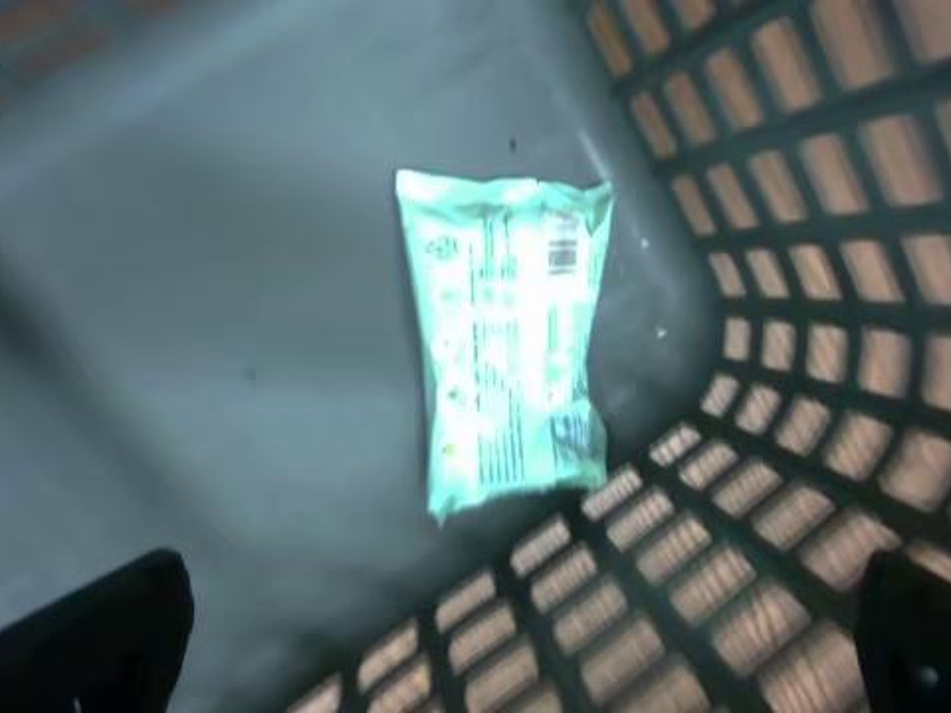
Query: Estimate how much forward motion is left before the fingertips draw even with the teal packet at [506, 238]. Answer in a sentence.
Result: Moving straight along its axis, the tool tip reaches the level of the teal packet after 16.8 cm.
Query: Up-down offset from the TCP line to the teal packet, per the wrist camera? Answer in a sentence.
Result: In end-effector coordinates, the vertical delta from the gripper's pointing axis to the teal packet is 0.6 cm up.
